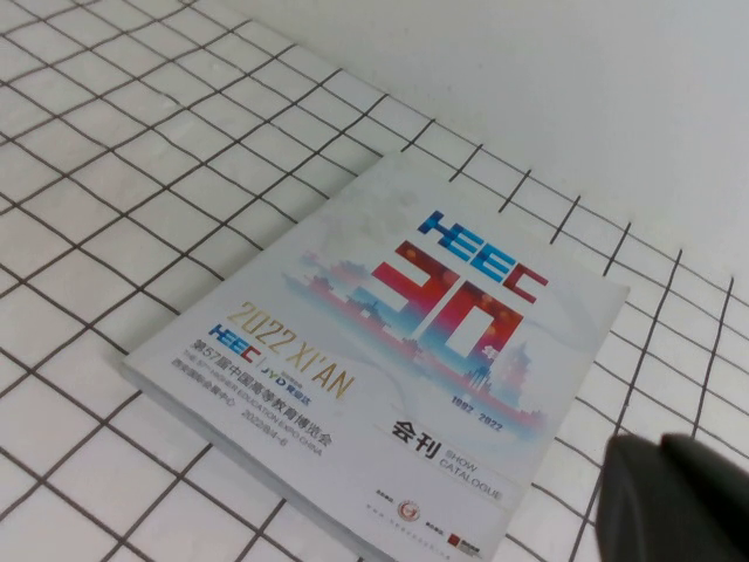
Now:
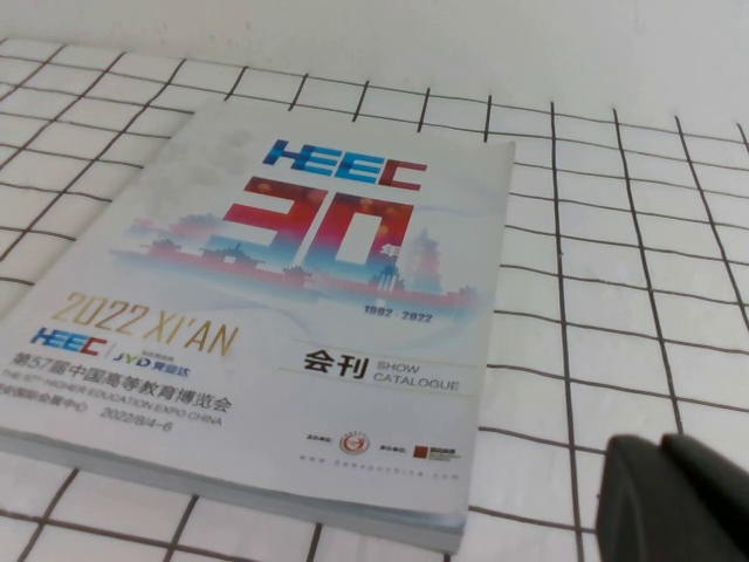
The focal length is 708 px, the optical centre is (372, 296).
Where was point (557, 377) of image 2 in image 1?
[579, 515]
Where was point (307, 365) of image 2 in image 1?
[394, 431]
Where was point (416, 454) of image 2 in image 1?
[449, 540]
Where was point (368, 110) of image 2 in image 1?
[519, 200]
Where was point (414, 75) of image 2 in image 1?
[571, 179]
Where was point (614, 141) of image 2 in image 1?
[719, 311]
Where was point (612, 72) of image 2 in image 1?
[744, 249]
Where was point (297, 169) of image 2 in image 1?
[442, 245]
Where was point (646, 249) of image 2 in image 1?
[699, 428]
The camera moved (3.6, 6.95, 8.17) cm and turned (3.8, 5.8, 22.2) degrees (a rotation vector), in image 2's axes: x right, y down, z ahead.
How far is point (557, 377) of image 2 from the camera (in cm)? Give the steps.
In image 1: (579, 515)
Lens distortion: small
Corrected for the turn = (579, 515) rotated by (-3.8, -5.8, -22.2) degrees = (583, 478)
Parallax in y = 478 - 377 = 101 px
Pixels from centre = 478 - 296 = 182 px
Depth = (focal length * move down - pixels from centre * move ahead) / parallax = (708 * 6.95 - 182 * 8.17) / 101 = (4920.6 - 1486.94) / 101 = 3433.66 / 101 = 34.0 cm
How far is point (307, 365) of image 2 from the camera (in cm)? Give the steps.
In image 1: (394, 431)
Lens distortion: small
Corrected for the turn = (394, 431) rotated by (-3.8, -5.8, -22.2) degrees = (383, 474)
Parallax in y = 474 - 365 = 109 px
Pixels from centre = 474 - 296 = 178 px
Depth = (focal length * move down - pixels from centre * move ahead) / parallax = (708 * 6.95 - 178 * 8.17) / 109 = (4920.6 - 1454.26) / 109 = 3466.34 / 109 = 31.8 cm
